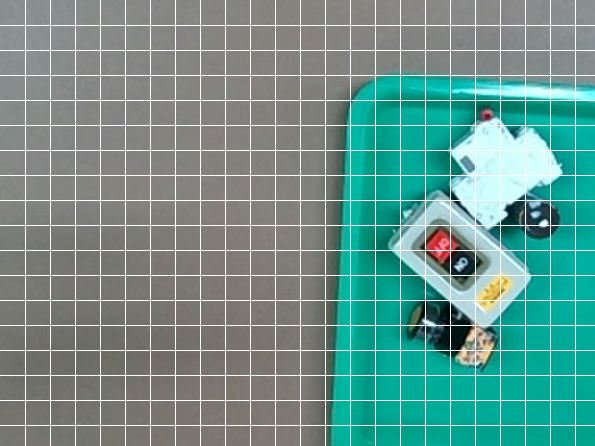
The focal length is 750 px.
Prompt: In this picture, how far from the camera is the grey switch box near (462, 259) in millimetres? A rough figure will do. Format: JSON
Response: {"value_mm": 552}

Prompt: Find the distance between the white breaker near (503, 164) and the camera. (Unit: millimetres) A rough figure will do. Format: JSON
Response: {"value_mm": 553}

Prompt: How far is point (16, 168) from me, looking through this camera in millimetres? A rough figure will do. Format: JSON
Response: {"value_mm": 620}

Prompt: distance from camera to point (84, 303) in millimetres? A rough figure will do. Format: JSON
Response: {"value_mm": 635}

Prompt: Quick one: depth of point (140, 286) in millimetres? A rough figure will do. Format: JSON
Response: {"value_mm": 629}

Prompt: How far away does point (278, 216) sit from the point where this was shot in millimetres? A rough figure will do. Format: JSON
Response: {"value_mm": 610}

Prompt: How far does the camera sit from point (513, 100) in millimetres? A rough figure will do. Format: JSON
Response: {"value_mm": 562}

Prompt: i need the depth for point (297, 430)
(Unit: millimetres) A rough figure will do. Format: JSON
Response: {"value_mm": 639}

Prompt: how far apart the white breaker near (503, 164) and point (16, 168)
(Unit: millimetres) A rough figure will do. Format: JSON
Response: {"value_mm": 384}

